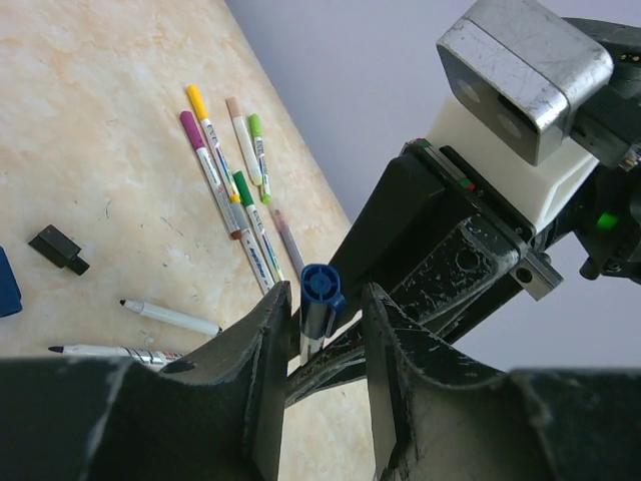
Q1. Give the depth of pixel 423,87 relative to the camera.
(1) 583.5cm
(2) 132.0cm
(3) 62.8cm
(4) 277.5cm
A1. (3)

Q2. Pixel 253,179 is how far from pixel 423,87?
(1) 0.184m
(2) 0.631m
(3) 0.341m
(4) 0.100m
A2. (3)

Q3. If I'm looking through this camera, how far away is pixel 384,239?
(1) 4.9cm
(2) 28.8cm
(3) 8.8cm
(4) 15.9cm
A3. (4)

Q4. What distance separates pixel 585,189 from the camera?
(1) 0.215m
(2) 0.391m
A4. (1)

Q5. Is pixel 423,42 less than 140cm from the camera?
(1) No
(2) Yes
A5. (2)

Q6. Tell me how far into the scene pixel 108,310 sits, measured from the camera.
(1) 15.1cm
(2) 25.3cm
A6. (2)

